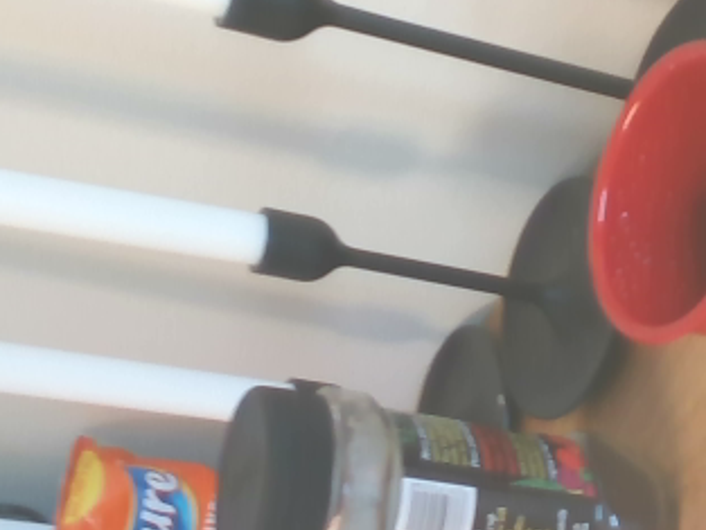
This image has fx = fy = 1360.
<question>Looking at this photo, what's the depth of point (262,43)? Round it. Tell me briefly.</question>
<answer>Estimated at 0.54 m.</answer>
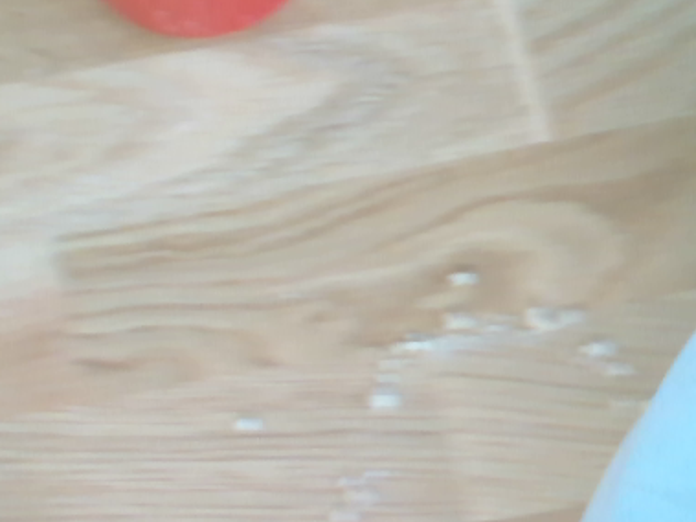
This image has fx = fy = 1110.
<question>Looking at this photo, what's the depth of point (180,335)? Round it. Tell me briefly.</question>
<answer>Estimated at 0.30 m.</answer>
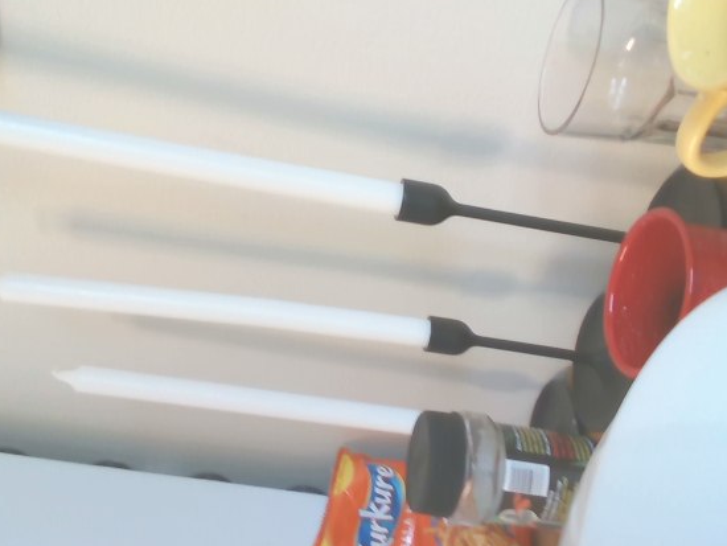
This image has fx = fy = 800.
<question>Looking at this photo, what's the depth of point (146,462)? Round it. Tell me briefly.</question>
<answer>Estimated at 0.81 m.</answer>
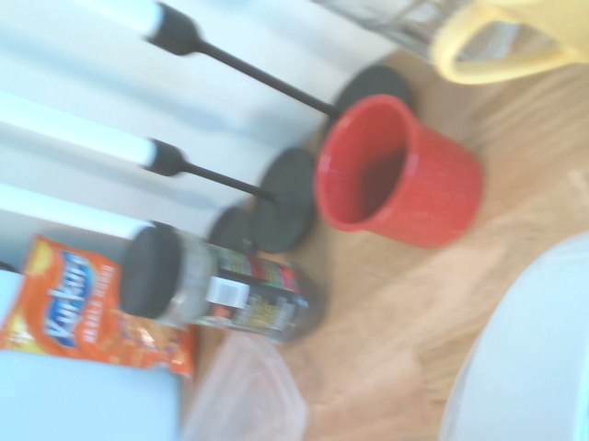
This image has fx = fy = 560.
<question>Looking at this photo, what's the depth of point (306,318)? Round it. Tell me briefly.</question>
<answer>Estimated at 0.44 m.</answer>
